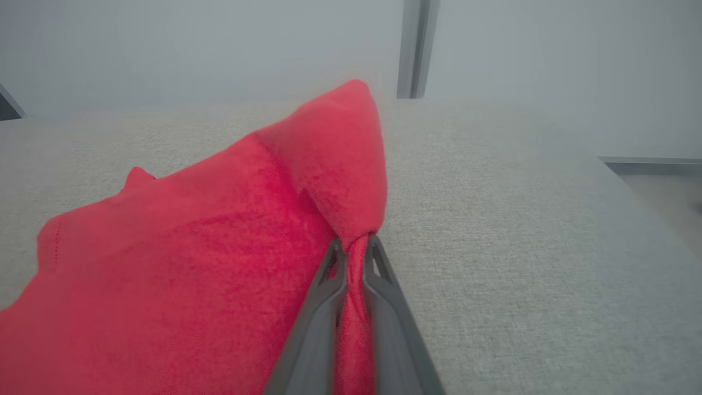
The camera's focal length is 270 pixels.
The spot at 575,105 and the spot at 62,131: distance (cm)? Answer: Just about 98.8 cm.
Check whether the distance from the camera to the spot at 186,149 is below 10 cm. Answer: no
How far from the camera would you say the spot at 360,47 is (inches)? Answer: It's about 22.3 in away.
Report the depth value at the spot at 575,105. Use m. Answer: 0.650 m.
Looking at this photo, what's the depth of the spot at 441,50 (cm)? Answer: The camera is 56.9 cm from the spot at 441,50.
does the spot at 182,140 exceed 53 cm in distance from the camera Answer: no
